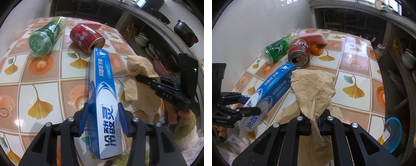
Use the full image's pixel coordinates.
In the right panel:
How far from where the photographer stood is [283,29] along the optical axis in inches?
18.42

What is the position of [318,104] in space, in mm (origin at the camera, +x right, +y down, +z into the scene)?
(3, 20, 75)

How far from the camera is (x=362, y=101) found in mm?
138

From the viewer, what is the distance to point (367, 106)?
12.8cm

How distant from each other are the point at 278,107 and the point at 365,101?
189mm

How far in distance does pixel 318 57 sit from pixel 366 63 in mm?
157

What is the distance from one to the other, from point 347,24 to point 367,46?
106.7 cm

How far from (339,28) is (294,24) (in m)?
0.922

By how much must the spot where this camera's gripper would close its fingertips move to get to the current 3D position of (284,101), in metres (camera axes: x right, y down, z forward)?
(-0.073, 0.003, 0.033)

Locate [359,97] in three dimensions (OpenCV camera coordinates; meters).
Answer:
(0.091, 0.028, 0.144)

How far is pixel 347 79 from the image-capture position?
0.578 feet

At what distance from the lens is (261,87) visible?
0.138m

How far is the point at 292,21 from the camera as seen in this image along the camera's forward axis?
525 millimetres

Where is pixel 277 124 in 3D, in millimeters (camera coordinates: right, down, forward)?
(-37, 39, 61)

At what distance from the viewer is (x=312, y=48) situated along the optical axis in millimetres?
242

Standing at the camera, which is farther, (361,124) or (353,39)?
(353,39)

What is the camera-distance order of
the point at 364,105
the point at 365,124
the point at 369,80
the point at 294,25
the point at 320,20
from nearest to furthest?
the point at 365,124
the point at 364,105
the point at 369,80
the point at 294,25
the point at 320,20

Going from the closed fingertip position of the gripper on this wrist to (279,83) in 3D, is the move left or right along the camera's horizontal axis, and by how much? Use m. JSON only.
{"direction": "left", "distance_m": 0.078}

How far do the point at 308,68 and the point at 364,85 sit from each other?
15.4 centimetres

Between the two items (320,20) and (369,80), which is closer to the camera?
(369,80)

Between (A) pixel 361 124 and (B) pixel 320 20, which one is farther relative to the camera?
(B) pixel 320 20

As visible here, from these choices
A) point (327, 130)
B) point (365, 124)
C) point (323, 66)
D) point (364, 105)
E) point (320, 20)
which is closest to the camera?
point (327, 130)

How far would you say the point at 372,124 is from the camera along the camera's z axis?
0.104 meters

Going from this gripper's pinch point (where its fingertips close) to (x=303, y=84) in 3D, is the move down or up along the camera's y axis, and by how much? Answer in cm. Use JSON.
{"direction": "up", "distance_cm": 3.6}

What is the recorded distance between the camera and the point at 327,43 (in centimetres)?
29.5

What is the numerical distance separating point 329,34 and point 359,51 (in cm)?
21.8

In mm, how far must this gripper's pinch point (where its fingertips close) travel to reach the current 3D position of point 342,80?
90
